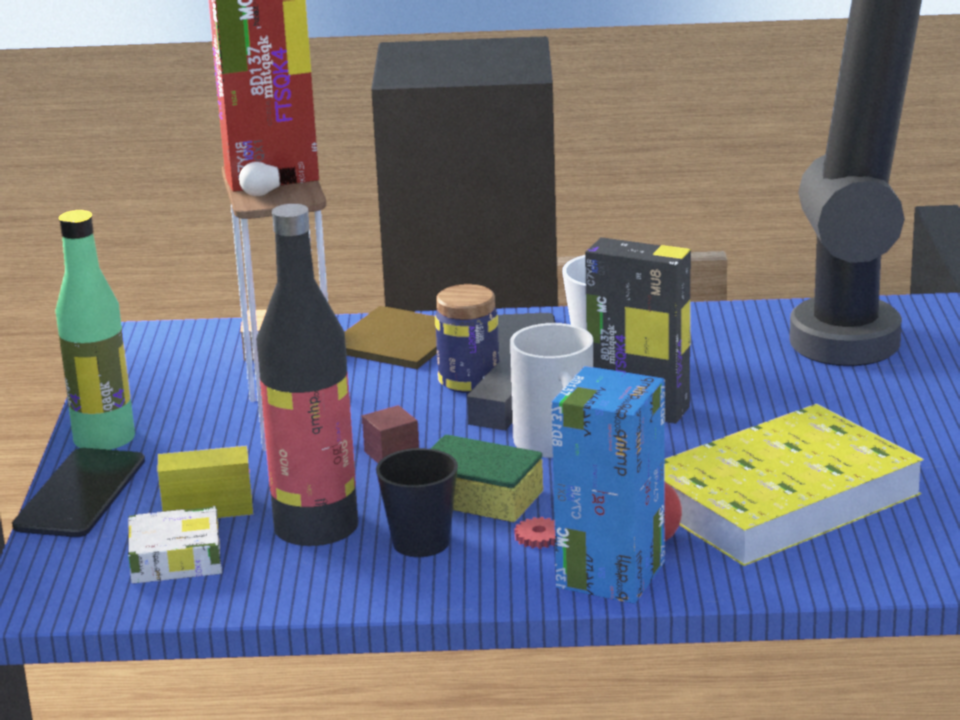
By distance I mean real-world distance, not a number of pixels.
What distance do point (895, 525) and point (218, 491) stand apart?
1.972ft

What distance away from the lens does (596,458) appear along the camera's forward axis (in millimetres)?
1654

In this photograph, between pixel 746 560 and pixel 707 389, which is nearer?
pixel 746 560

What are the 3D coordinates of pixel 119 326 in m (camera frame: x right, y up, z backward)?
(-0.343, 0.032, -1.956)

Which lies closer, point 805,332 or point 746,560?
point 746,560

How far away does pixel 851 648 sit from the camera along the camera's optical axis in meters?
3.19

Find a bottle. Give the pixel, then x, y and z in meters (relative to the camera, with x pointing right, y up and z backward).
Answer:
(91, 343), at (-0.367, 0.016, -1.937)

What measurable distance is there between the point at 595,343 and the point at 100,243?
3.06 m

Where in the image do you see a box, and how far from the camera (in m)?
[174,545], 1.756 m

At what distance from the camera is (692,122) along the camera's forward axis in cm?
550.5

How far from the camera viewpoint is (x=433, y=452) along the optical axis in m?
1.80

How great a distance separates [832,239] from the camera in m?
2.04

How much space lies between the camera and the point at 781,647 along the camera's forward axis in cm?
320.4

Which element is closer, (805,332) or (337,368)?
(337,368)

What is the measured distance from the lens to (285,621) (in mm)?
1694

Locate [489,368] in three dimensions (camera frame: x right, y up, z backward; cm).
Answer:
(1.0, -0.9, -205.9)

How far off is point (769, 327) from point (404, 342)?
0.39 m

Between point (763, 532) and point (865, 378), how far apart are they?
1.221ft

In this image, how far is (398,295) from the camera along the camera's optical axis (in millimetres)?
3465
